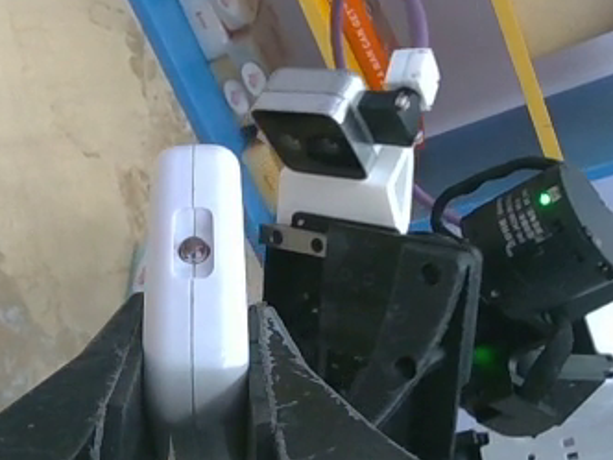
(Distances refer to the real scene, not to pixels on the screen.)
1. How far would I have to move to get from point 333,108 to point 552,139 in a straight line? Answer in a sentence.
The direct distance between point 333,108 and point 552,139 works out to 377 millimeters.
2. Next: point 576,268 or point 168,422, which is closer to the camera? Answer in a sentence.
Comparing point 576,268 and point 168,422, the smaller distance from the camera belongs to point 168,422.
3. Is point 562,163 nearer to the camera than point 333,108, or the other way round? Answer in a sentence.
In this photo, of point 333,108 and point 562,163, the one closer to the camera is point 333,108.
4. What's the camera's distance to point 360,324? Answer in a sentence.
The camera is separated from point 360,324 by 276 millimeters.
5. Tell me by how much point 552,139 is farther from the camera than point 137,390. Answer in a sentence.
The depth gap between point 137,390 and the farther point 552,139 is 480 millimeters.
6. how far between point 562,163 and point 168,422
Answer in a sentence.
The real-world distance between point 562,163 and point 168,422 is approximately 250 millimeters.
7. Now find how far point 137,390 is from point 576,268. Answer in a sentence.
The Euclidean distance from point 576,268 to point 137,390 measures 243 millimeters.
